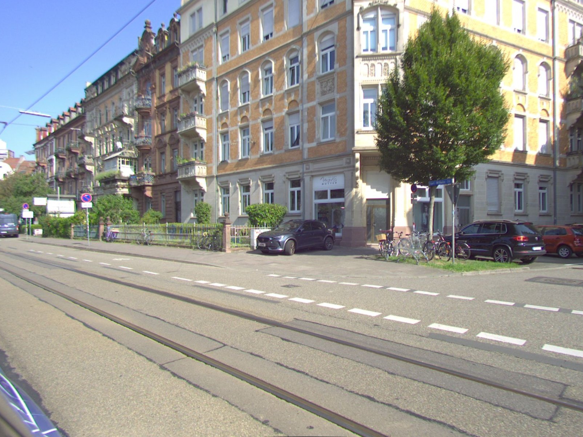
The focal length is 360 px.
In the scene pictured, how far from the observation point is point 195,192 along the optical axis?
31074 mm

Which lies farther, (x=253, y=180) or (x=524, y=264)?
(x=253, y=180)

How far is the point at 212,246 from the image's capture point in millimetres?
18079

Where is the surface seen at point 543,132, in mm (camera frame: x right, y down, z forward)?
(17445, -5804, 24362)

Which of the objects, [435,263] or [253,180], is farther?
[253,180]

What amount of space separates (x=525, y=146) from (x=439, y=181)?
15.8m

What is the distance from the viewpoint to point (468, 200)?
21560 millimetres

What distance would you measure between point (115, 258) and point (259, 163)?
36.9 ft

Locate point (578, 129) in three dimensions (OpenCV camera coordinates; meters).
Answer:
(21.21, -6.37, 25.85)

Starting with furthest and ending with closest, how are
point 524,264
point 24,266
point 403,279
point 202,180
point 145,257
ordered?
point 202,180, point 145,257, point 24,266, point 524,264, point 403,279

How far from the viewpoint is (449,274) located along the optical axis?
35.0 ft

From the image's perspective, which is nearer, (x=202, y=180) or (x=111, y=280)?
(x=111, y=280)

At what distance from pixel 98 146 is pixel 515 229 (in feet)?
159

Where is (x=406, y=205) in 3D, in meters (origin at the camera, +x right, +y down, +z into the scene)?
(6.07, -0.66, 18.98)

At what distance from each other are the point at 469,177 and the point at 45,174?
240 ft

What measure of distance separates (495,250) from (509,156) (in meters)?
12.1

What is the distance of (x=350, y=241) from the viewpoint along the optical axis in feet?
63.3

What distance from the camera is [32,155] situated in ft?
236

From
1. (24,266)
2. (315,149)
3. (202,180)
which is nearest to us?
(24,266)

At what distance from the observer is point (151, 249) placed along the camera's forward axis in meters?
20.5

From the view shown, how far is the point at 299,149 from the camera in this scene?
22378 mm

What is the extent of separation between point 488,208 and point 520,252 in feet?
33.6

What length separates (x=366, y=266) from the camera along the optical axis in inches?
493
